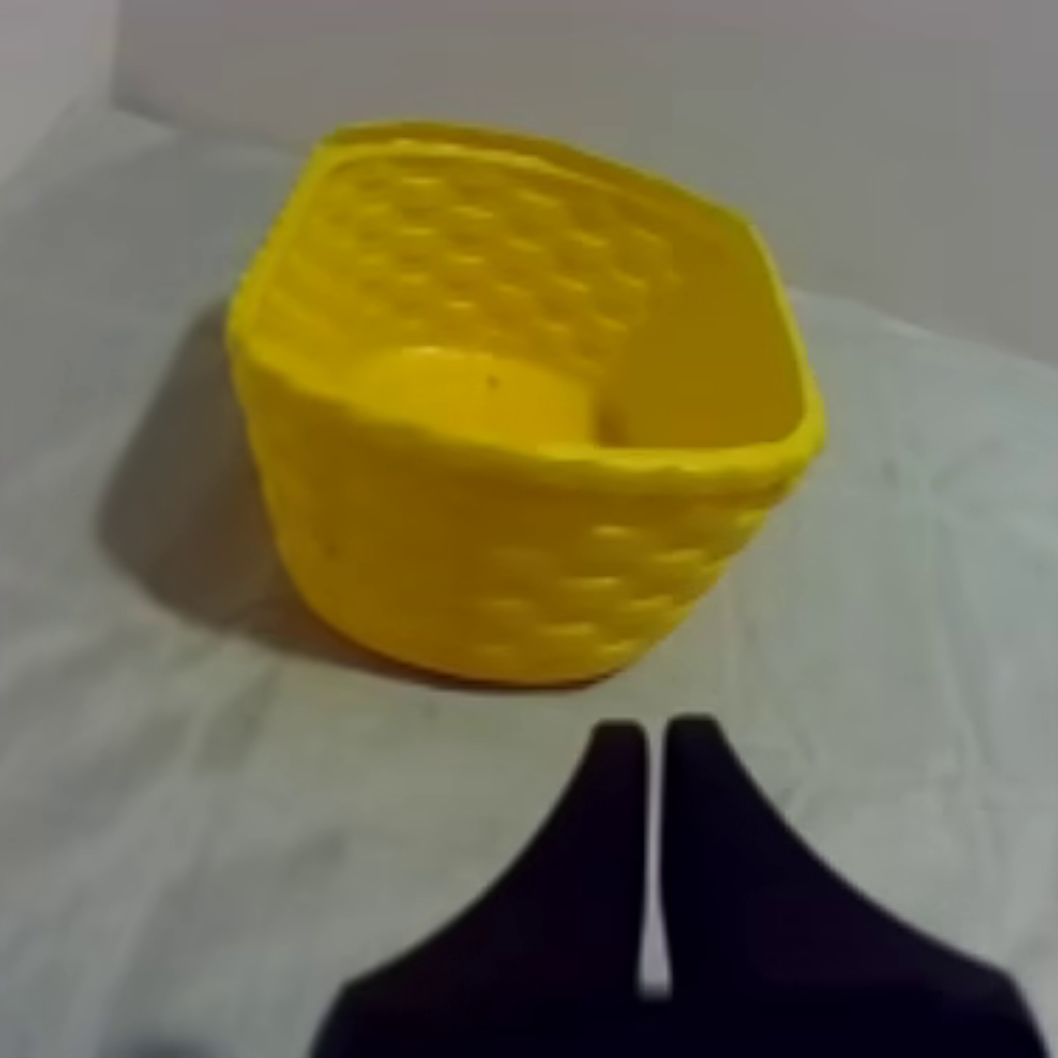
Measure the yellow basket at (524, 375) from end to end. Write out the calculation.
Physical size ≈ 17.8 cm
Opposite edges: (240, 287), (759, 525)
Apparent size = √((759 - 240)² + (525 - 287)²) = 571 px
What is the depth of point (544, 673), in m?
0.365
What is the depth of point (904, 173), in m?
0.649
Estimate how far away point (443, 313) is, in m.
0.502
